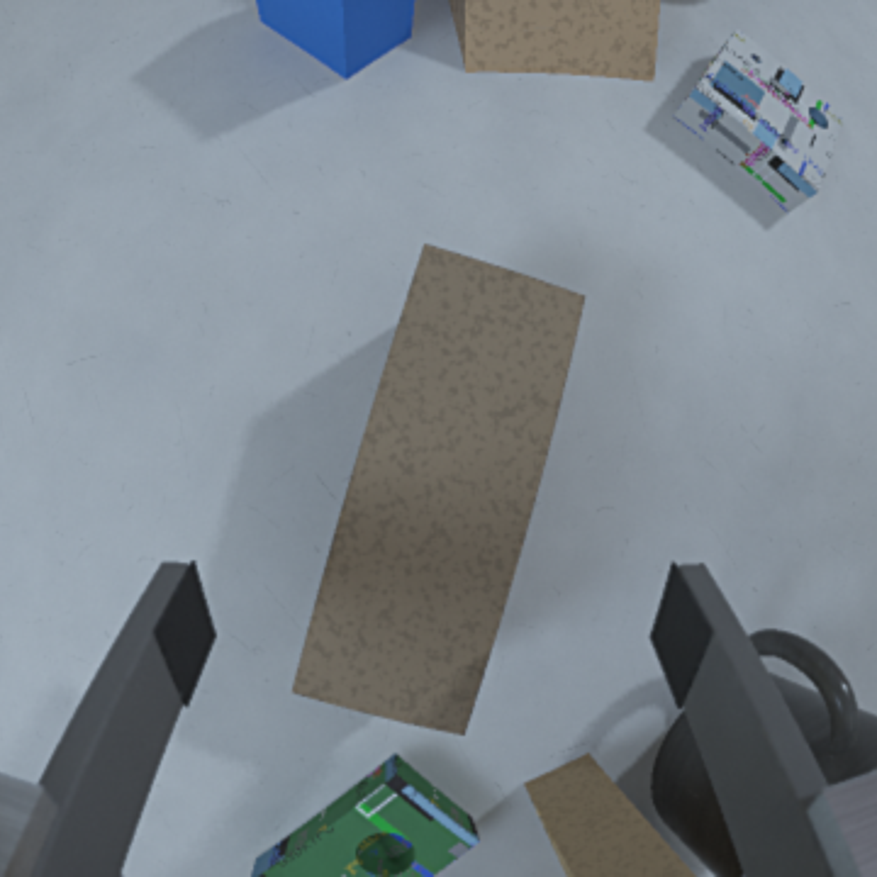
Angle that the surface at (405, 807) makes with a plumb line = 90°
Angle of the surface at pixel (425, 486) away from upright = 90°
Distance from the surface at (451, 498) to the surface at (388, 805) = 12.4 cm
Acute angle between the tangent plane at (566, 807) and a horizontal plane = 90°
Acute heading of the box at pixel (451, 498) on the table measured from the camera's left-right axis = 74°
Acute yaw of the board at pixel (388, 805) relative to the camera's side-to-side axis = 43°
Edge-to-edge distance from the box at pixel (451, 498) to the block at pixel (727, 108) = 15.3 cm
